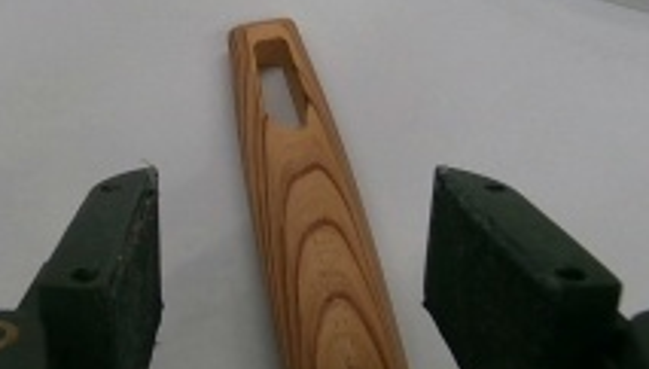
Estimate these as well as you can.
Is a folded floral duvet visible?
no

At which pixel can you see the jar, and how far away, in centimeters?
jar not found

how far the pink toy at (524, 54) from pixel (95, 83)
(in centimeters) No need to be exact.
not in frame

Point to the handle.
(327, 275)

